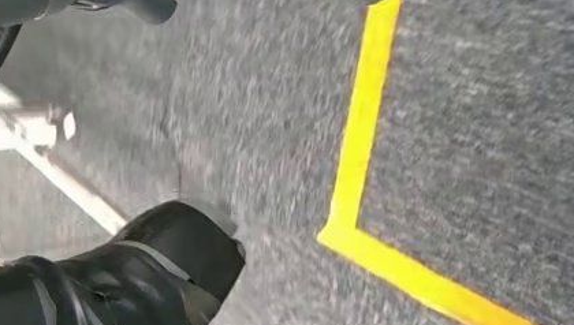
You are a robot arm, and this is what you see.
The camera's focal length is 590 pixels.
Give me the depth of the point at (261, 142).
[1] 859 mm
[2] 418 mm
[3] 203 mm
[2] 418 mm
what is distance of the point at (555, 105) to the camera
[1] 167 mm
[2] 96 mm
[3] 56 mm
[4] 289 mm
[4] 289 mm
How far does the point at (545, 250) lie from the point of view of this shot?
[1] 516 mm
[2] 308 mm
[2] 308 mm
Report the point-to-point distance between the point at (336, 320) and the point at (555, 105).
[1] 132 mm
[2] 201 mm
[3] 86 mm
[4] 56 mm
[2] 201 mm
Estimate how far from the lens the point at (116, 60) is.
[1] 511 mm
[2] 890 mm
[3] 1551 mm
[1] 511 mm
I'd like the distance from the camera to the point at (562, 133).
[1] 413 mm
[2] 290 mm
[2] 290 mm
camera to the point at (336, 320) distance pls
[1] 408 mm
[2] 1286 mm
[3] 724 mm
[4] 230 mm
[1] 408 mm
